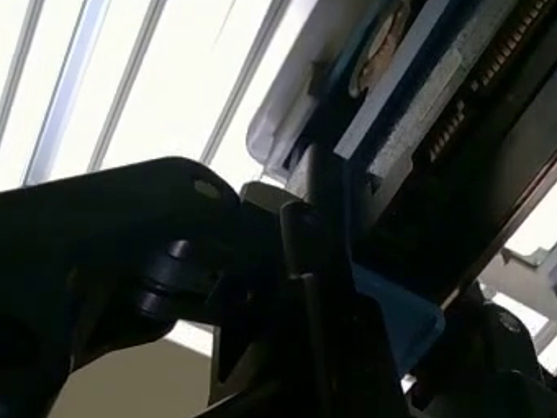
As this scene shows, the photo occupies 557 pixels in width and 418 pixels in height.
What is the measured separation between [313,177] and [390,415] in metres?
0.068

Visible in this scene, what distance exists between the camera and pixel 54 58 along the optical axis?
0.860 feet

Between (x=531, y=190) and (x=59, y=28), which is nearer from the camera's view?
(x=531, y=190)

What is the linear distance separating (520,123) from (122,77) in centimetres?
18.6

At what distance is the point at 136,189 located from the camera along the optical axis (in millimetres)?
101

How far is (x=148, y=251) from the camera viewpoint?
0.307 feet

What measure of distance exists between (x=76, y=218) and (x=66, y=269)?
0.010m

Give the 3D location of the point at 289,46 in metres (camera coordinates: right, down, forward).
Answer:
(0.004, -0.061, 0.248)

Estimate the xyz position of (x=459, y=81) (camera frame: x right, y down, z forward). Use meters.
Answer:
(0.034, -0.024, 0.118)

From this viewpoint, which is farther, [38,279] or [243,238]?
[243,238]

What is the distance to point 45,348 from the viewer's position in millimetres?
73

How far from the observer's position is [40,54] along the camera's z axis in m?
0.262

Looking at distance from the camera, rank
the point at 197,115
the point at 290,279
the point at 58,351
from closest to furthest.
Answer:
1. the point at 58,351
2. the point at 290,279
3. the point at 197,115

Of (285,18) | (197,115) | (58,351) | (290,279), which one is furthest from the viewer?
(197,115)

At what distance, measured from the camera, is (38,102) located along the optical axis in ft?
0.890

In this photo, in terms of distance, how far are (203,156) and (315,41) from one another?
2.64 inches

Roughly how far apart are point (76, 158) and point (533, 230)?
19.0cm

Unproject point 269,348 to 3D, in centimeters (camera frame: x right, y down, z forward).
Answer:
(-0.1, 2.0, 9.2)

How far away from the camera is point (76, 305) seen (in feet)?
0.276

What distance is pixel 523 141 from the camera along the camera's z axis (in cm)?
11.2

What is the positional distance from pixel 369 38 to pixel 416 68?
5.9 cm

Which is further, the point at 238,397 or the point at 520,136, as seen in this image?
the point at 520,136

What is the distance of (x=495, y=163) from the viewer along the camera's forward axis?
0.374 ft
